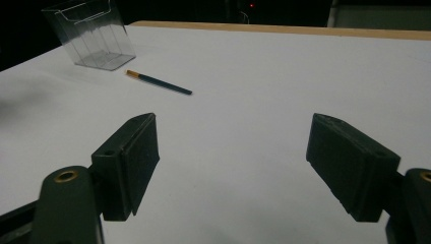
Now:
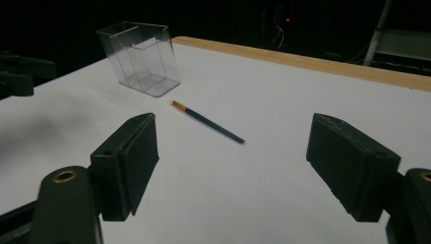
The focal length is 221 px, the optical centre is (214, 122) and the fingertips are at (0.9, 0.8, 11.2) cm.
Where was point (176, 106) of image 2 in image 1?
[130, 74]
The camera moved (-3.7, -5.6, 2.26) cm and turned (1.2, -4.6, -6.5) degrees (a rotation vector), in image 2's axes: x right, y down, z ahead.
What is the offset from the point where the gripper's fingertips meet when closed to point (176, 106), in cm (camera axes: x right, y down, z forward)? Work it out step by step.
Same point in image 1: (130, 74)
Lens distortion: small
Without the rotation = (130, 74) rotated by (-1.2, 4.6, 6.5) degrees = (156, 72)
Parallax in y = 72 - 106 = -34 px
Pixels from centre = 72 - 122 = -50 px
Depth = (focal length * move down - pixels from centre * move ahead) / parallax = (221 * (-5.6) - (-50) * 2.26) / (-34) = (-1237.6 - (-113)) / (-34) = -1124.6 / (-34) = 33.1 cm
Right of the camera = (x - centre x) * depth / focal length = (176 - 214) * 33.1 / 221 = -5.7 cm
Down from the camera = (y - centre y) * depth / focal length = (106 - 122) * 33.1 / 221 = -2.4 cm
Offset = (right, down, depth) - fingertips = (-5.7, -2.4, 33.1) - (0.9, 0.8, 11.2) = (-6.6, -3.2, 21.9) cm
Would the fingertips close on that exact spot? no
